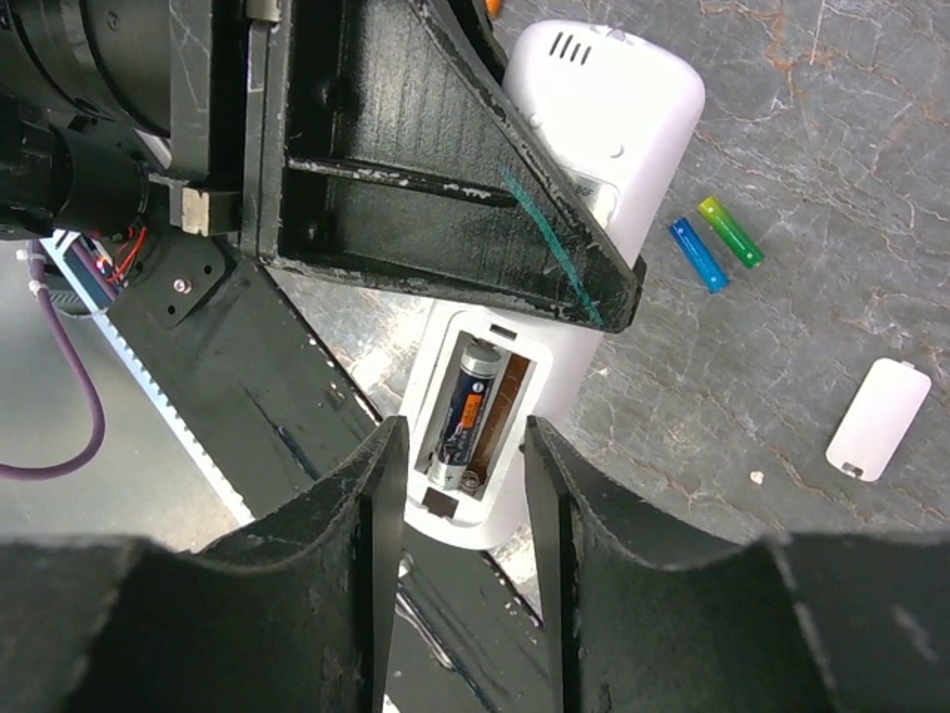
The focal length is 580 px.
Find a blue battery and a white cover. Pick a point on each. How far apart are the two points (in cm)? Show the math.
Blue battery: at (698, 253), depth ≈ 30.3 cm
White cover: at (879, 421), depth ≈ 28.9 cm
Gap across the image ≈ 12.2 cm
Depth gap = 30.3 - 28.9 = 1.4 cm
Distance = √(gap across the image² + depth gap²) = √(12.2² + 1.4²) = 12.3 cm
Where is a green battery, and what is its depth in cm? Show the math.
Pixel: (731, 232)
Opposite edges: (703, 199), (757, 265)
Size in pixels = √((757 - 703)² + (265 - 199)²) = 85 px
True size ≈ 4.3 cm
Distance from the camera = focal length · true size / size in pixels = 580 · 4.3 / 85 = 29.3 cm
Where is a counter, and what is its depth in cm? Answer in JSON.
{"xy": [831, 134], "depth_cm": 29.1}
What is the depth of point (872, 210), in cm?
28.9
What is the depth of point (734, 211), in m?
0.306
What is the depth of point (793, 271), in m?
0.300
